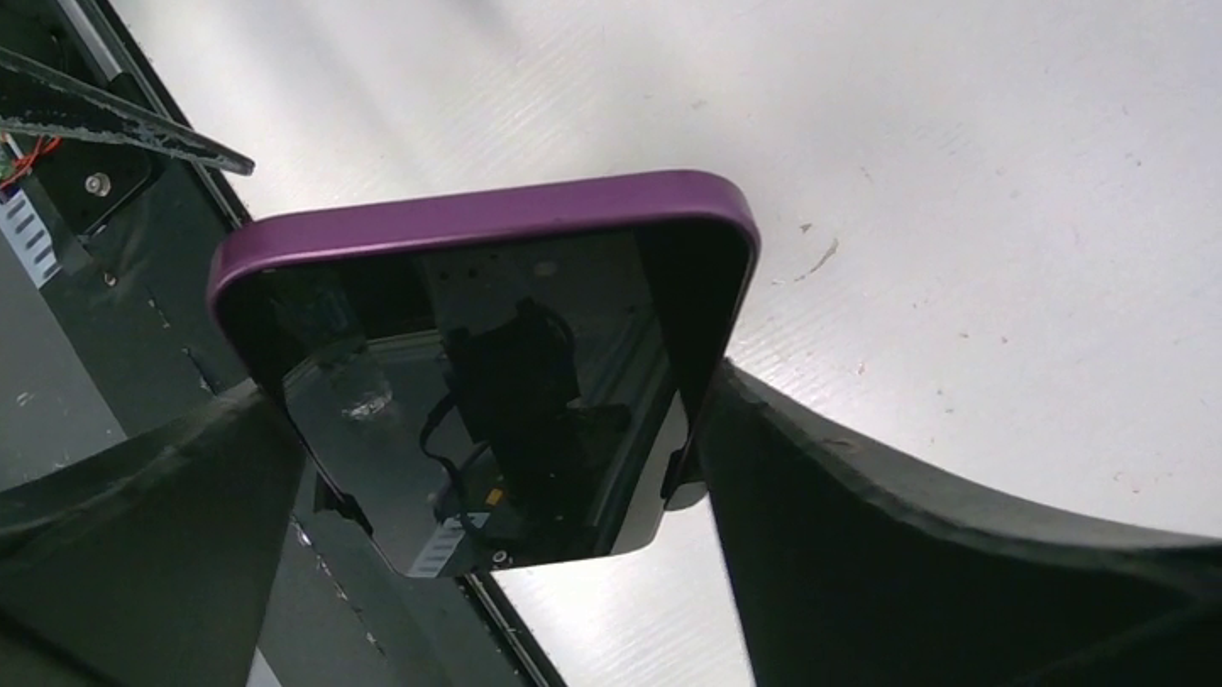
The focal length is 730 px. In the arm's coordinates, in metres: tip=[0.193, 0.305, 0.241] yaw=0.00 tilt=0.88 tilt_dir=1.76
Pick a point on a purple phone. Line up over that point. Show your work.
Purple phone: at (476, 332)
Going straight down, the gripper lands at: (503, 374)
Offset right in the image ≈ 0.008 m (measured parallel to the ground, though from here the point appears left of the landing spot)
Offset up in the image ≈ 0.012 m
Image right, in the arm's axes = (cos(yaw), sin(yaw)) = (cos(0.00), sin(0.00)) = (1.000, 0.000)
Image up, in the arm's axes = (-sin(yaw), cos(yaw)) = (0.000, 1.000)
Move = offset right × image right + offset up × image up = 0.008 × (1.000, 0.000) + 0.012 × (0.000, 1.000) = (0.008, 0.012) m
New position = tip + move = (0.193, 0.305) + (0.008, 0.012) = (0.201, 0.317) m
Distance to move = √(0.008² + 0.012²) = 0.014 m
Lined up before the move (within 0.02 m)? 0.014 < 0.02, so yes
